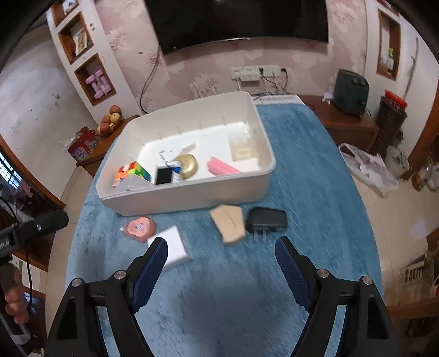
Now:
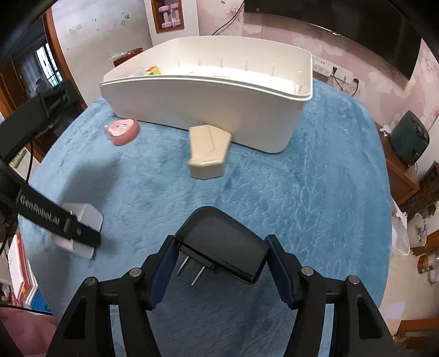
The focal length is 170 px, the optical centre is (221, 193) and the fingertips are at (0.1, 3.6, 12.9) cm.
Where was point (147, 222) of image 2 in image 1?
[210, 284]
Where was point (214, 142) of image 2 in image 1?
[233, 220]
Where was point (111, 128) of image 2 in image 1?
[131, 230]
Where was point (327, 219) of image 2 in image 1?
[313, 222]
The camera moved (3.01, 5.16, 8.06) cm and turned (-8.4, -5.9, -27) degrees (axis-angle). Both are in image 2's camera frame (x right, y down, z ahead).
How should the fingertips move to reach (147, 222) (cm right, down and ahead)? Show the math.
Same point in image 1: (210, 284)
Lens distortion: significant, but it mostly cancels in the depth
With the camera's turn undone = (210, 284) rotated by (8.4, 5.9, 27) degrees = (195, 244)
Parallax in x = 195 − 147 = 48 px
Pixels from centre = 195 − 221 = -26 px
Depth = (focal length × move right − pixels from centre × move ahead) / parallax = (170 × 3.01 − (-26) × 8.06) / 48 = (511.7 − (-209.56)) / 48 = 721.26 / 48 = 15.0 cm
Right of the camera ≈ -7.2 cm
Down from the camera ≈ 2.8 cm
Offset = (right, down, depth) − fingertips = (-7.2, 2.8, 15.0) − (0.1, 3.6, 12.9) = (-7.3, -0.8, 2.1) cm
Would the fingertips close on that exact spot? no
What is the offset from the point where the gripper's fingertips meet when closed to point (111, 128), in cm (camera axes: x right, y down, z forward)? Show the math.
Same point in image 1: (131, 230)
Lens distortion: too large to triangulate
Depth by eye ≈ 20.5 cm
Right of the camera ≈ -16.8 cm
Down from the camera ≈ -9.9 cm
Offset = (right, down, depth) − fingertips = (-16.8, -9.9, 20.5) − (0.1, 3.6, 12.9) = (-16.9, -13.5, 7.6) cm
Would the fingertips close on that exact spot? no
